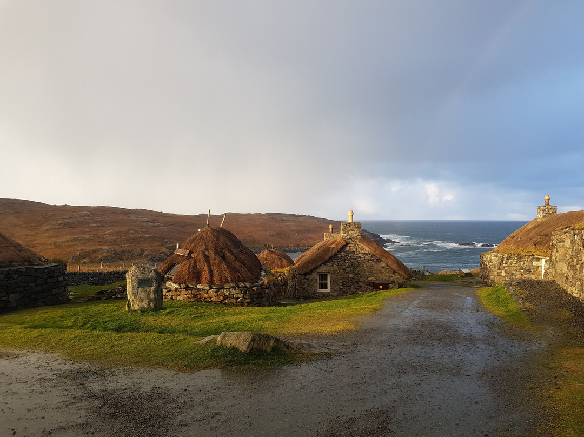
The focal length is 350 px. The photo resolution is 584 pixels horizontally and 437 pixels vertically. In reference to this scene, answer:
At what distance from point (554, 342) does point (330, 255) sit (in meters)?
16.7

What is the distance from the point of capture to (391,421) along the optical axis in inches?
227

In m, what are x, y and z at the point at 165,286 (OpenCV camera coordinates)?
(-6.62, 3.56, 18.14)

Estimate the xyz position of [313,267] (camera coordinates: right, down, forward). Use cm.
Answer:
(165, 372, 2602)

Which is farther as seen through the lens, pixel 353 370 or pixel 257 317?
pixel 257 317

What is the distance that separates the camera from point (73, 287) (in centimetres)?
2233

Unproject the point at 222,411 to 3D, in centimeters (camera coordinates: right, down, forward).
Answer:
(-124, 343, 616)

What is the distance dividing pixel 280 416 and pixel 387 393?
2.27 m

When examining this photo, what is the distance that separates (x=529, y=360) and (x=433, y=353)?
222 cm

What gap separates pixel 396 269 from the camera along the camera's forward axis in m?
25.6

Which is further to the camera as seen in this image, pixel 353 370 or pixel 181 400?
pixel 353 370

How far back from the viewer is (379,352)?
9.34 metres

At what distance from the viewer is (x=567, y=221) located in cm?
2667

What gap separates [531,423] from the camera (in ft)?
18.5

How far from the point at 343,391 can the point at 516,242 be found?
29.2 m

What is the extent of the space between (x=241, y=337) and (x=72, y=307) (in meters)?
10.7

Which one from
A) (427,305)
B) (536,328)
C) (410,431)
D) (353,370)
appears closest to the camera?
(410,431)

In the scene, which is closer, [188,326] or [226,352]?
[226,352]

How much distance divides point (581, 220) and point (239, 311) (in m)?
25.3

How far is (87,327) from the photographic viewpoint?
12211 mm

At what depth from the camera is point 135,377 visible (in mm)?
7754

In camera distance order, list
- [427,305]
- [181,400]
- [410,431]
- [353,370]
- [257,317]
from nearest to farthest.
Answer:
[410,431]
[181,400]
[353,370]
[257,317]
[427,305]

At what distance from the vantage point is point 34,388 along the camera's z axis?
7305 mm
